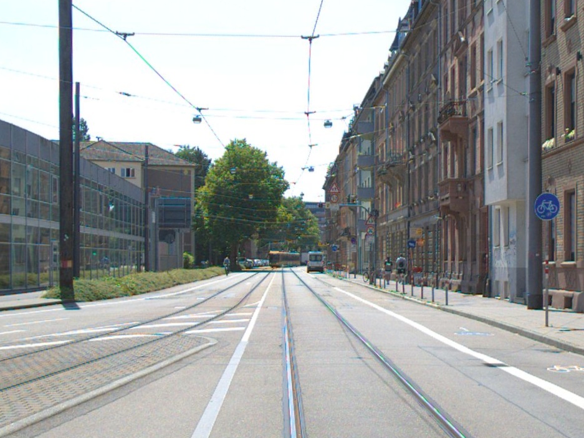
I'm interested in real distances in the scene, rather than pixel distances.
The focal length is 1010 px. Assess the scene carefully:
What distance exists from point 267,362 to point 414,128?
49.1 meters

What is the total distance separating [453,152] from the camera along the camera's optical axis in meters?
47.7

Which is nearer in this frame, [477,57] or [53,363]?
[53,363]

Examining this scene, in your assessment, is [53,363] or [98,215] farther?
[98,215]

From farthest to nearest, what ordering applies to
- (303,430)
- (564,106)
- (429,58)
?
(429,58) → (564,106) → (303,430)

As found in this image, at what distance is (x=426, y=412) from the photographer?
391 inches

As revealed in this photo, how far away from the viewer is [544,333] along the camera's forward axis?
2016cm

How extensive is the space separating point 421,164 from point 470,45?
1578 cm

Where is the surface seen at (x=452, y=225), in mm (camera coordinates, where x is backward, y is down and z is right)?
(-49185, 300, 7913)

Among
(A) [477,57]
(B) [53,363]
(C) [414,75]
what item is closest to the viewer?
(B) [53,363]

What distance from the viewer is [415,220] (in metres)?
62.1

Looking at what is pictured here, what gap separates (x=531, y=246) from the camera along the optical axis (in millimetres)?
29389

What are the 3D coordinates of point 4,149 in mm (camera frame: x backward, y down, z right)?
(-44966, -2845, -12394)

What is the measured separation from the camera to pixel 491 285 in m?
39.3

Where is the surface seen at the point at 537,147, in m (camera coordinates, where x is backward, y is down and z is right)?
(-29.50, -2.02, 7.28)

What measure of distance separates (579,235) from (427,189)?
29.2 m

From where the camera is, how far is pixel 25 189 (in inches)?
1877

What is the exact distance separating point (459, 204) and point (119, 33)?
27.7 meters

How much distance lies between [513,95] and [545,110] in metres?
2.90

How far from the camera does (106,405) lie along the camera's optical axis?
10581mm

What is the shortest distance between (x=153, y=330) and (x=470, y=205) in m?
25.1

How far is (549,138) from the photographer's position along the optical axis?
103 feet

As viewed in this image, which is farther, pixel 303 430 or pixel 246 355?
pixel 246 355
